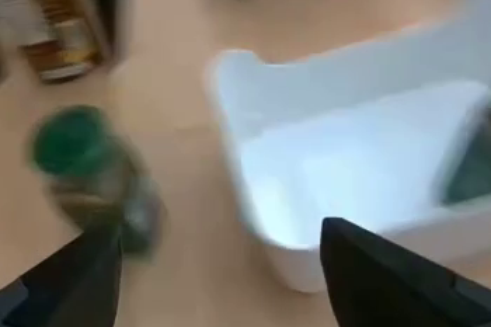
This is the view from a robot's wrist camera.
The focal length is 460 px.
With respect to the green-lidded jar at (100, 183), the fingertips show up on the right side of the frame.
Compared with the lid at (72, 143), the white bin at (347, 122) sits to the right in the photo.
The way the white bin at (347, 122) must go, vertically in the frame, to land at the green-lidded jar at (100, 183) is down.
